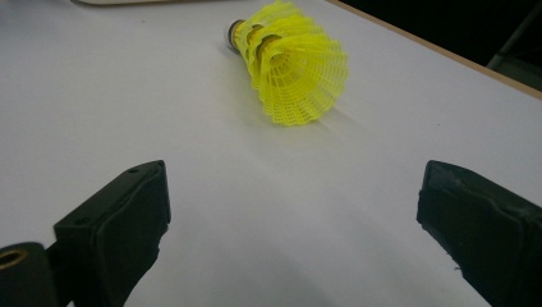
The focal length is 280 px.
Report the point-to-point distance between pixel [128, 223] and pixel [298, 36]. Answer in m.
0.163
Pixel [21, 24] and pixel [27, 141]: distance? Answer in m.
0.157
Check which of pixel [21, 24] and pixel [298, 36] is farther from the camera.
pixel [21, 24]
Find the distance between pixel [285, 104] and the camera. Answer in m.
0.204
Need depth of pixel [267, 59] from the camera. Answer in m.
0.185
